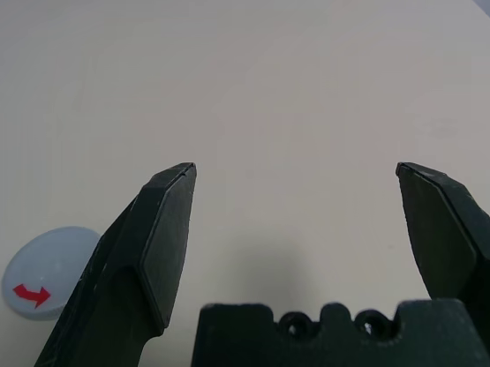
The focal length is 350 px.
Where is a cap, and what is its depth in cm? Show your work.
Pixel: (47, 271)
Endpoints: (22, 315), (65, 227)
Apparent span = √((65 - 22)² + (315 - 227)²) = 98 px
Physical span ≈ 4.9 cm
Depth = focal length × physical span / apparent span = 350 × 4.9 / 98 = 17.5 cm
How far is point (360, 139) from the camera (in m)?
0.268
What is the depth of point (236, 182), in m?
0.232
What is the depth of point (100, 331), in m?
0.069
